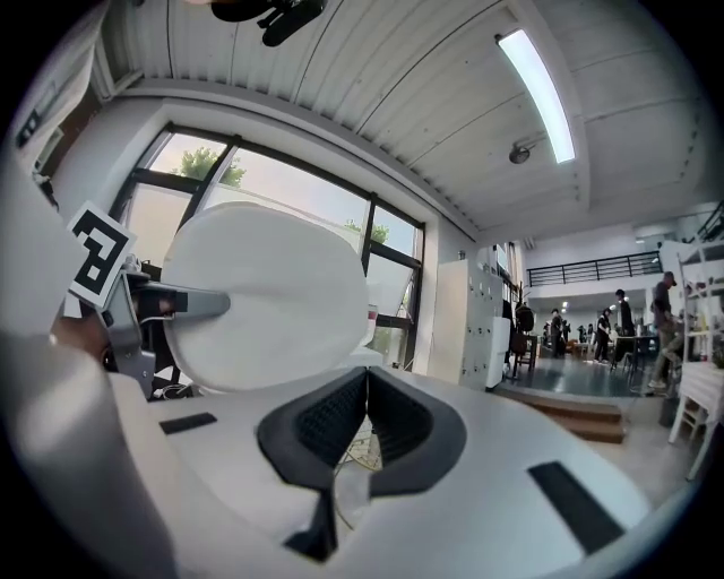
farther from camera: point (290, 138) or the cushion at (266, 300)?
point (290, 138)
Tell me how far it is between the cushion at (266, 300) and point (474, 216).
10.4 ft
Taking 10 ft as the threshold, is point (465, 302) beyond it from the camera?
no
